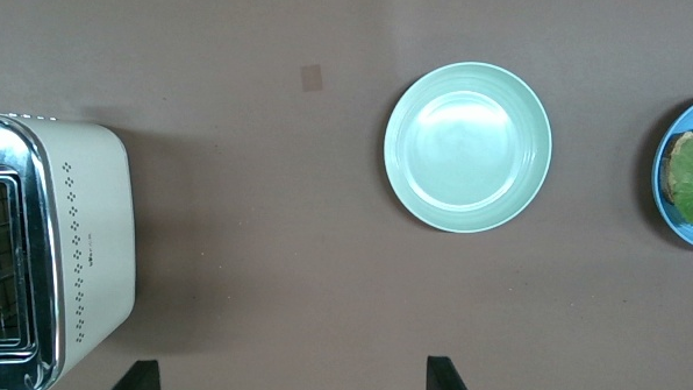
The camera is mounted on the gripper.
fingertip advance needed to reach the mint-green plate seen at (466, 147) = 38.8 cm
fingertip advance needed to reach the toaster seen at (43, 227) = 20.4 cm
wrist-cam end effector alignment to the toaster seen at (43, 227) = left by 22.1 cm; up by 2.0 cm
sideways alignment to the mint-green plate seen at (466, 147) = right by 18.1 cm
